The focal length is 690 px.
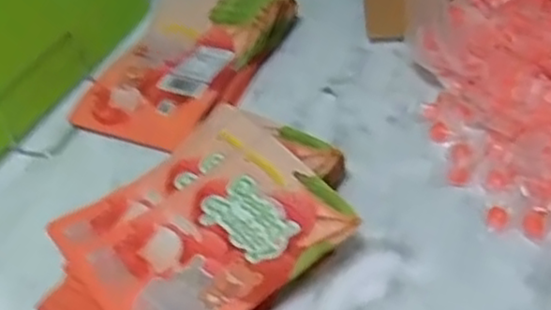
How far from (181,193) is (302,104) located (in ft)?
0.705

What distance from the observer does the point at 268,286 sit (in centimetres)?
59.5

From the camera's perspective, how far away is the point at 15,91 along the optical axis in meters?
0.828

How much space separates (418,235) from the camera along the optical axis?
65.8 cm

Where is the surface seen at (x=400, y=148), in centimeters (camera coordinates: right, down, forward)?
(13.7, -0.7, 75.3)

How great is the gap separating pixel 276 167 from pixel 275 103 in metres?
0.167

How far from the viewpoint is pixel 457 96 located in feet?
2.557

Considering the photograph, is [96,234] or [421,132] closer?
[96,234]

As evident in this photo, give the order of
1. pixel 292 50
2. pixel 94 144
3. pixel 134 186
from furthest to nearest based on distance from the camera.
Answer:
pixel 292 50 → pixel 94 144 → pixel 134 186

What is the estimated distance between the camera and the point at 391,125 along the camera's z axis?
2.586 feet

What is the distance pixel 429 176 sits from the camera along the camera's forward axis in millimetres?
720

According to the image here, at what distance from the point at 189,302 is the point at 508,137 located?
36.7 centimetres

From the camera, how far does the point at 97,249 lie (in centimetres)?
64.1

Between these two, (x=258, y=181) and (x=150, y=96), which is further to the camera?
(x=150, y=96)

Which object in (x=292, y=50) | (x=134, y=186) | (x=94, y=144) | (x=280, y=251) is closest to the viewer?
(x=280, y=251)

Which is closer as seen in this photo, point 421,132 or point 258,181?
point 258,181

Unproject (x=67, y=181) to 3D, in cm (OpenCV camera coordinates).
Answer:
(-22.2, 2.8, 78.3)

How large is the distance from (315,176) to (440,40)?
244mm

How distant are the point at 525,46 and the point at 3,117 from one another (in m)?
0.592

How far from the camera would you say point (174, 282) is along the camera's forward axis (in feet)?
2.015

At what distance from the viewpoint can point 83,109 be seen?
845 millimetres

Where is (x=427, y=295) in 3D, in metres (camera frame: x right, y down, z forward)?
(0.135, 0.125, 0.605)

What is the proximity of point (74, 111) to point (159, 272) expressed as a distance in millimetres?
303
